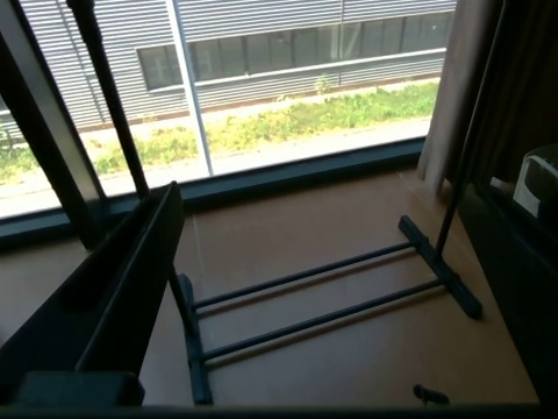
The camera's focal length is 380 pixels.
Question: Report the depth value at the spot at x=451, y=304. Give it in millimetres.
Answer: 1209

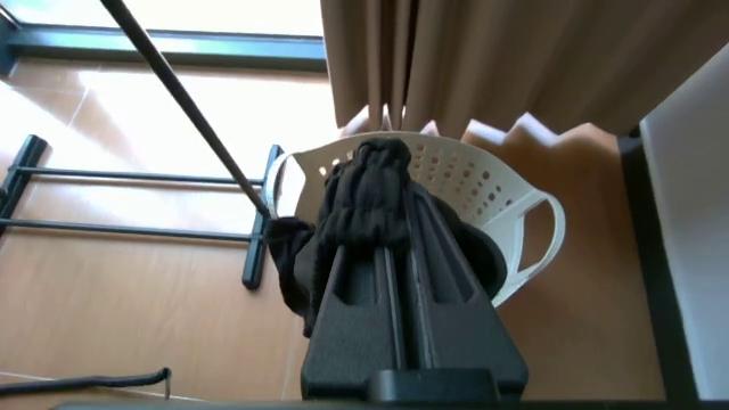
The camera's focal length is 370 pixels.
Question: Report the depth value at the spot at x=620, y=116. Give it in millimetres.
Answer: 948

